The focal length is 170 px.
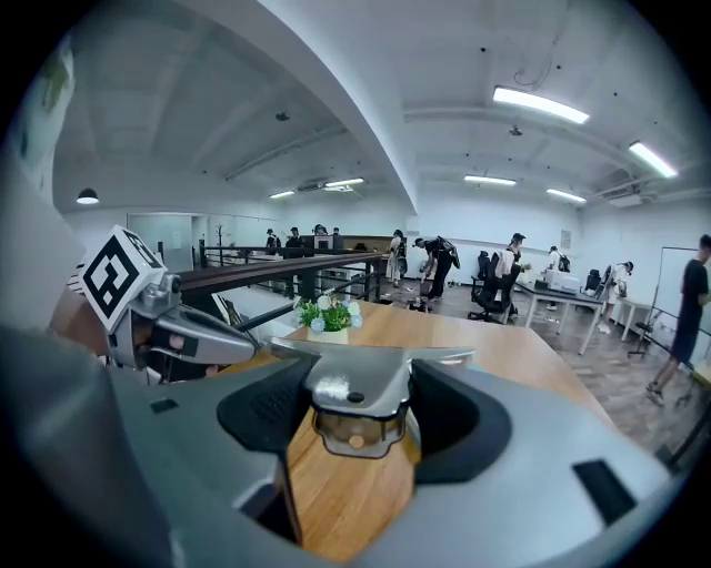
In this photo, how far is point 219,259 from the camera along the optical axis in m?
3.674

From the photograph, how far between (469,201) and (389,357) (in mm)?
5916

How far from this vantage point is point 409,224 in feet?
17.064

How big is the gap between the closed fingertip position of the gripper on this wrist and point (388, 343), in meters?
0.475

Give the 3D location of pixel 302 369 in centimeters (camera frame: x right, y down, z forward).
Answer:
(-3.1, 4.8, 7.9)

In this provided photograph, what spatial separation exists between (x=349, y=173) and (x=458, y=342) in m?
5.250

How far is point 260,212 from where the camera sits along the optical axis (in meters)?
5.209

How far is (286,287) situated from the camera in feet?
9.484

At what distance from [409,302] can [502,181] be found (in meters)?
3.609

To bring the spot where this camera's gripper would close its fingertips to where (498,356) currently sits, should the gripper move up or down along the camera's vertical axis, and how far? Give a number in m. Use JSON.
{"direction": "down", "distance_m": 0.206}

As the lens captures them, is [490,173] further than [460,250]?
No

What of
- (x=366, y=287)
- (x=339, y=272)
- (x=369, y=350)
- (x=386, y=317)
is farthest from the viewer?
(x=339, y=272)

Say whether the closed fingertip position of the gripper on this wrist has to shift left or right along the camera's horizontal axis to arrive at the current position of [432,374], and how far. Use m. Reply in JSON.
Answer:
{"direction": "right", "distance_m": 0.040}

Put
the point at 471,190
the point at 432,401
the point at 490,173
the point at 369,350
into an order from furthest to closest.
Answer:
the point at 471,190 → the point at 490,173 → the point at 369,350 → the point at 432,401

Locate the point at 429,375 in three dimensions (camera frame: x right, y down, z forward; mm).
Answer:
(33, 46, 71)

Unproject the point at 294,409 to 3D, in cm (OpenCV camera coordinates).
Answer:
(-3.4, 6.5, 6.8)

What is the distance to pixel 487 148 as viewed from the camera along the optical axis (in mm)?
2533

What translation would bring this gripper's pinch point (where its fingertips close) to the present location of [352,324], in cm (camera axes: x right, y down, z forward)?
(-1.7, 6.4, 32.2)

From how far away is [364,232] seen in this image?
554.6cm

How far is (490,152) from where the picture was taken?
2635mm

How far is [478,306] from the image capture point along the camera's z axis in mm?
3055

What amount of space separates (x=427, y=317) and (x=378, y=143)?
173.6 cm

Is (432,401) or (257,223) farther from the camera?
(257,223)

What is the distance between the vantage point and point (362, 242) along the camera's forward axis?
559.5cm

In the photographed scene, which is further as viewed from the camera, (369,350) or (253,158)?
(253,158)

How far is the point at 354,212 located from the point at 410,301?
12.769ft

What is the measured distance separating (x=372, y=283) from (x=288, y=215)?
16.512ft
